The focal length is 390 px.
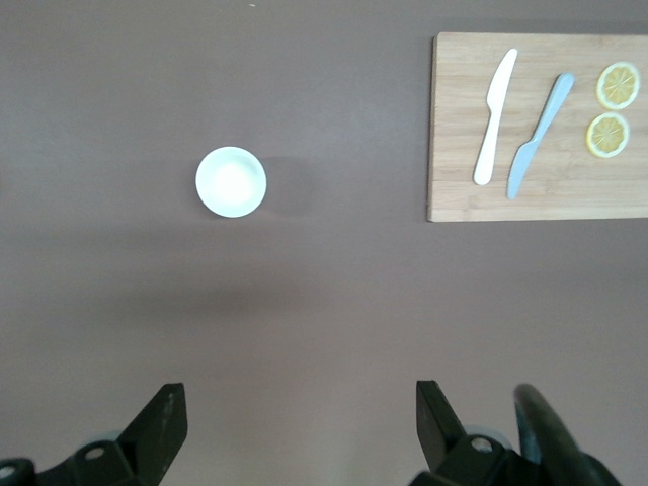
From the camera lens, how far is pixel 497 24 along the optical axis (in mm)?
499

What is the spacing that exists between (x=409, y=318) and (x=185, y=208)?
0.342 m

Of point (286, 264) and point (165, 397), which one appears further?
point (286, 264)

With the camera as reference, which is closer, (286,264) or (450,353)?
(286,264)

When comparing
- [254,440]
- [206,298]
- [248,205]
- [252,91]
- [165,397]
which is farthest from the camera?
[254,440]

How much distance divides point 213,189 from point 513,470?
41.7 centimetres

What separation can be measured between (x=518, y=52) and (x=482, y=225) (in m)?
0.225

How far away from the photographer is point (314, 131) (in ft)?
1.655

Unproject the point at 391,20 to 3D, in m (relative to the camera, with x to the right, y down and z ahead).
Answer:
(0.081, -0.281, 0.488)

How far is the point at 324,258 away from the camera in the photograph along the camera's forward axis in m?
0.535

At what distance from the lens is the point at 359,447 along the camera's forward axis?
592 mm

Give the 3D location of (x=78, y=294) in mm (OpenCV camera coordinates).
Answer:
(-330, 66, 517)

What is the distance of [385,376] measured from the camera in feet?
1.883

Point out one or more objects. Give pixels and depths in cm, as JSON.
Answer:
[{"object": "cutting board", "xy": [466, 122], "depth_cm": 50.4}, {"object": "table", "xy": [298, 409], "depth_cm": 57.2}]

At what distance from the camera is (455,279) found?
55.6cm

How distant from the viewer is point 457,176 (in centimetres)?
51.6

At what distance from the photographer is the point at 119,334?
1.743ft

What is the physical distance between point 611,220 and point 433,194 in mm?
273
